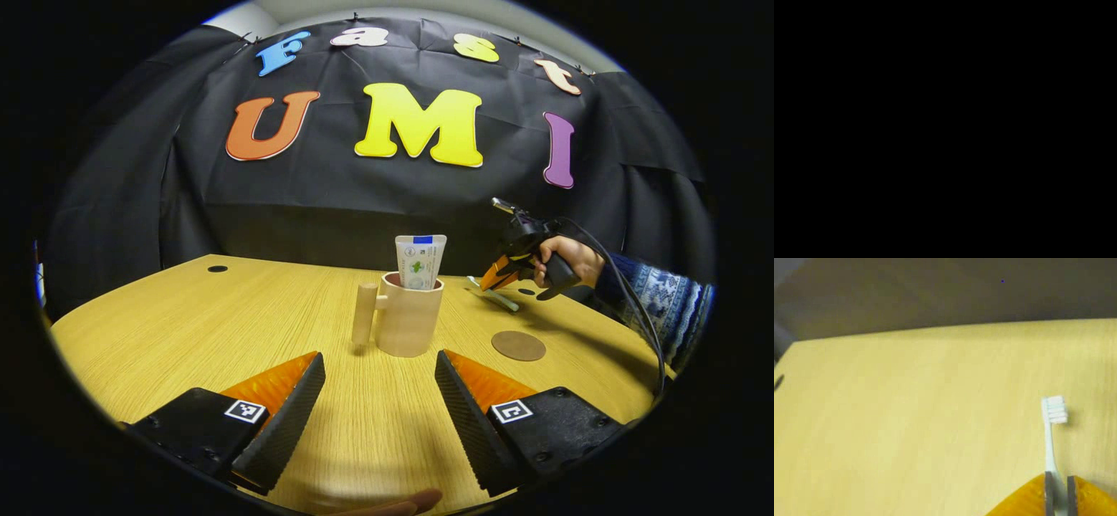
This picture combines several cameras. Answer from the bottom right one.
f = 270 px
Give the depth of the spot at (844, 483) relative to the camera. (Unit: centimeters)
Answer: 25.4 cm.
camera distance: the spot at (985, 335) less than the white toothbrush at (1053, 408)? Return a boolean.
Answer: False
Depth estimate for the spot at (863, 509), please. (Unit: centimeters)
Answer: 22.3 cm.
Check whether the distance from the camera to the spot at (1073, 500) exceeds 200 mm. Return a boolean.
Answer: False
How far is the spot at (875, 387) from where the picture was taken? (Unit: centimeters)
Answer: 30.9 cm.
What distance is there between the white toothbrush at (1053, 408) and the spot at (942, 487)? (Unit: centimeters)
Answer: 10.5 cm.
